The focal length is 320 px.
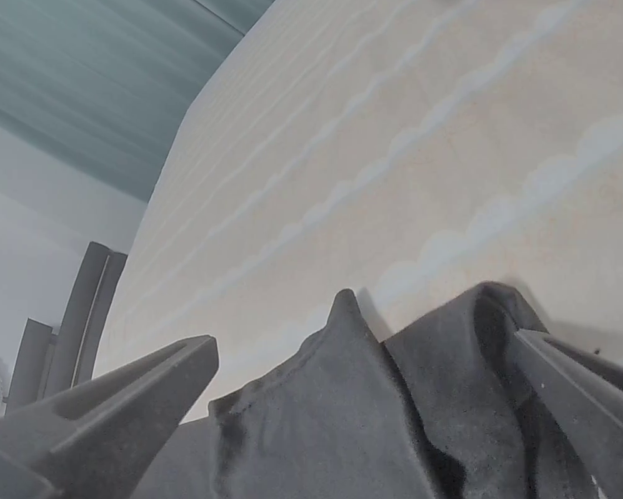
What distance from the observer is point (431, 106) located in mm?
169

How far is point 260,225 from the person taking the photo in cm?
29.1

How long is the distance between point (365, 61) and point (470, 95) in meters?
0.134

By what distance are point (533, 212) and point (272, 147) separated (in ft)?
0.913

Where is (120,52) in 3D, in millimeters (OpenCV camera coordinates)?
(-1027, -948, 1363)

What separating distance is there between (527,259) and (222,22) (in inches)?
62.62

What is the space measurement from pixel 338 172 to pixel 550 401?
0.186 m

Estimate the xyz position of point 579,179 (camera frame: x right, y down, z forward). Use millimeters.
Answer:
(101, -22, 95)

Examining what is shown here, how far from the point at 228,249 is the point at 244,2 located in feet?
4.395

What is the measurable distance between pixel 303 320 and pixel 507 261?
124mm

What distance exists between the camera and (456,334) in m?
0.113

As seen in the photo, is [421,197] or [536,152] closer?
[536,152]

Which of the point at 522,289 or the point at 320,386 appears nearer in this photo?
the point at 522,289

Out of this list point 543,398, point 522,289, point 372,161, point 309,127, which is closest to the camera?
point 543,398

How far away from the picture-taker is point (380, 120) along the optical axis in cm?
20.3

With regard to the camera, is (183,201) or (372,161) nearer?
(372,161)

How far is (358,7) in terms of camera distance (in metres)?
0.308

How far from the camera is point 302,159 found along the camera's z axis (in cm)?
27.1

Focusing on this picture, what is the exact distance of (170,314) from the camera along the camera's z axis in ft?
1.344

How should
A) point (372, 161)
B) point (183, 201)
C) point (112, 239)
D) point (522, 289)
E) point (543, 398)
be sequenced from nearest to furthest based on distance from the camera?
1. point (543, 398)
2. point (522, 289)
3. point (372, 161)
4. point (183, 201)
5. point (112, 239)

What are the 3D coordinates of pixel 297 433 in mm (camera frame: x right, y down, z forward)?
(-9, 97, 165)

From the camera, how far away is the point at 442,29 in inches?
7.12

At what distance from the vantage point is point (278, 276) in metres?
0.240
